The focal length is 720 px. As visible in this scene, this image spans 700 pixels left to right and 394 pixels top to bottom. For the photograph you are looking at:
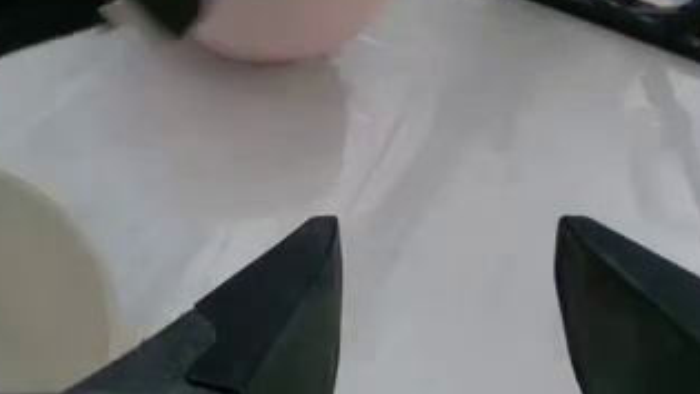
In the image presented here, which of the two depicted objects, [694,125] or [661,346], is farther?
[694,125]

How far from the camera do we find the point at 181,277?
32.0cm

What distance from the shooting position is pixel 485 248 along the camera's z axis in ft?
1.305

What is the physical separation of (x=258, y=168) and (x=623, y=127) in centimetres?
31.7

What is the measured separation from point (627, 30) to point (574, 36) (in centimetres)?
7.7

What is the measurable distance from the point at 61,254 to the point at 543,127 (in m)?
0.373

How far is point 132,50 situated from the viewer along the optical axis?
1.478 ft

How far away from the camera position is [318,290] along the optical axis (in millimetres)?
86

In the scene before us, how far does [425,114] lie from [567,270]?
397 mm

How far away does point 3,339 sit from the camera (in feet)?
0.875

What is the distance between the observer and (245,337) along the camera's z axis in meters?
0.070

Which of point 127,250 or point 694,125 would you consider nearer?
point 127,250

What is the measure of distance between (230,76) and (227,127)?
0.190 feet

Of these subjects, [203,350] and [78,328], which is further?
[78,328]

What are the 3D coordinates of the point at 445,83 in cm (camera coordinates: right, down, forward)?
(7.2, -8.6, 53.5)

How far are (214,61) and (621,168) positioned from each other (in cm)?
29.4

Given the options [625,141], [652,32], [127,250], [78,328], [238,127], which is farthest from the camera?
[652,32]

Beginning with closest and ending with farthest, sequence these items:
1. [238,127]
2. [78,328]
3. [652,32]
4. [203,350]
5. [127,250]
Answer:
[203,350] < [78,328] < [127,250] < [238,127] < [652,32]

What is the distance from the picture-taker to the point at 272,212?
0.370 meters

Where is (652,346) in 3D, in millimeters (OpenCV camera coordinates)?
(31, 15, 74)

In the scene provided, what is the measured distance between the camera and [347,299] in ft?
1.114

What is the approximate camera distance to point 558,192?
46.2 centimetres

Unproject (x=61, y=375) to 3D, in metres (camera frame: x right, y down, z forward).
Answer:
(-0.096, 0.059, 0.251)
